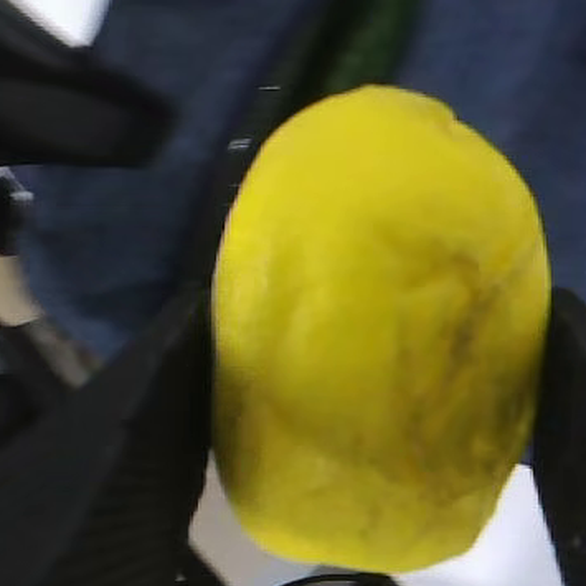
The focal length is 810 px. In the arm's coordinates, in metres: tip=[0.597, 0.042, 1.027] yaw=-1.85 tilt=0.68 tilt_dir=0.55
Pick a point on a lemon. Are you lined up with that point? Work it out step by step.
Lemon: at (377, 375)
Going straight down, the gripper lands at: (368, 347)
Gap right in the image ≈ 0.012 m
Gap up in the image ≈ 0.001 m
Image right, in the arm's axes = (cos(yaw), sin(yaw)) = (cos(-1.85), sin(-1.85)) = (-0.276, -0.961)
Image up, in the arm's axes = (-sin(yaw), cos(yaw)) = (0.961, -0.276)
Move = gap right × image right + gap up × image up = 0.012 × (-0.276, -0.961) + 0.001 × (0.961, -0.276) = (-0.002, -0.012) m
New position = tip + move = (0.597, 0.042) + (-0.002, -0.012) = (0.595, 0.030) m
Distance to move = √((-0.002)² + (-0.012)²) = 0.012 m
Lined up (within 0.02 m)? 0.012 < 0.02, so yes
